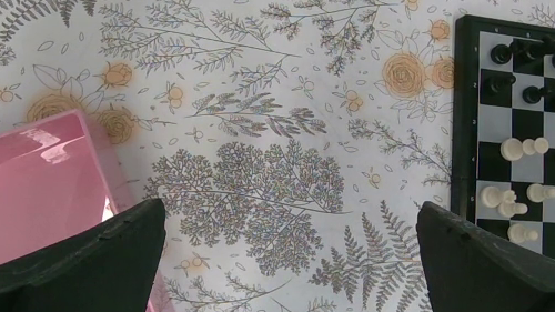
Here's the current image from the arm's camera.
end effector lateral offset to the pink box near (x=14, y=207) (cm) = left 19.7
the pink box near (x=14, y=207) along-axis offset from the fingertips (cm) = 8.6
